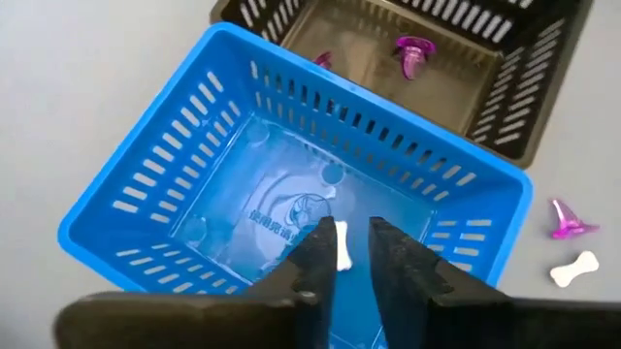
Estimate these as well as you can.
Quick sanity check: the white bone near (572, 269) more than 10 centimeters out from the camera?
Answer: yes
Which is farther out, the blue basket near (194, 115) or pixel (564, 253)?
Answer: pixel (564, 253)
Quick one: depth of pixel (177, 276)? A rough figure will do.
Answer: 14 centimeters
